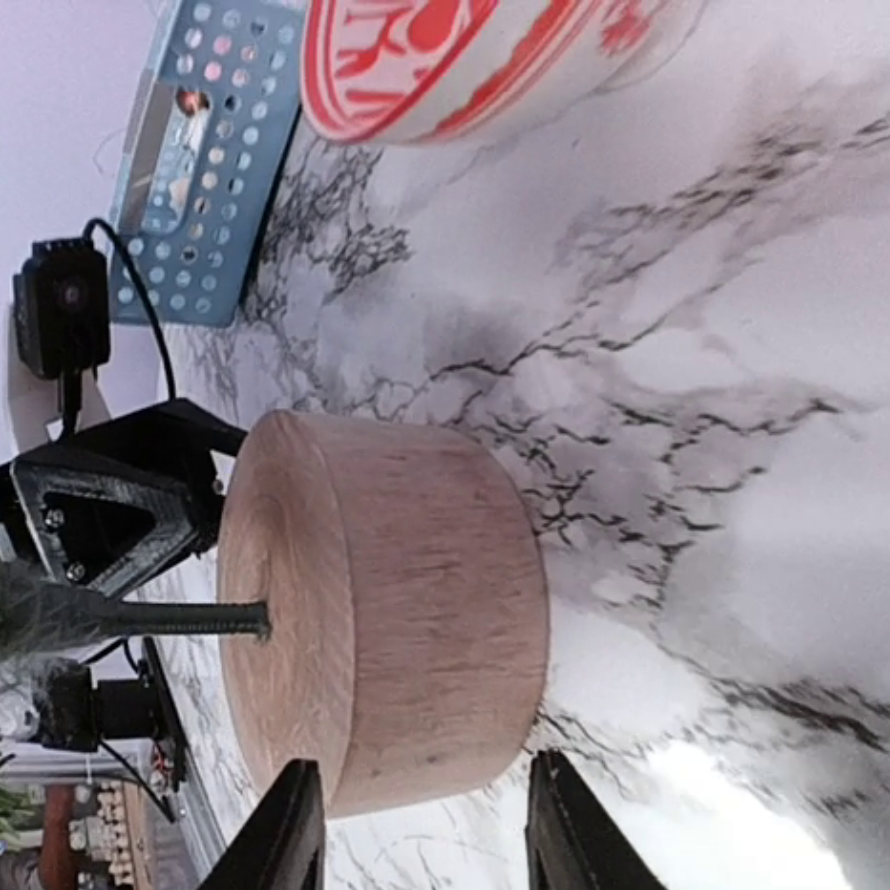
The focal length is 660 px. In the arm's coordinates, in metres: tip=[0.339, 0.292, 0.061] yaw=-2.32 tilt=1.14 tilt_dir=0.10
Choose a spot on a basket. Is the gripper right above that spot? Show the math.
Basket: at (216, 105)
Going straight down, the gripper lands at: (637, 733)
Offset right in the picture: about -0.199 m
Offset up in the picture: about 0.275 m
Picture right, in the arm's axes = (cos(yaw), sin(yaw)) = (cos(-2.32), sin(-2.32)) = (-0.681, -0.732)
Picture up, in the arm's axes = (-sin(yaw), cos(yaw)) = (0.732, -0.681)
Move = offset right * picture right + offset up * picture up = -0.199 * (-0.681, -0.732) + 0.275 * (0.732, -0.681) = (0.337, -0.042) m
New position = tip + move = (0.339, 0.292) + (0.337, -0.042) = (0.676, 0.250) m
Length of the move = sqrt(0.337^2 + (-0.042)^2) = 0.340 m
Lined up (within 0.02 m)? 0.340 >= 0.02, so no
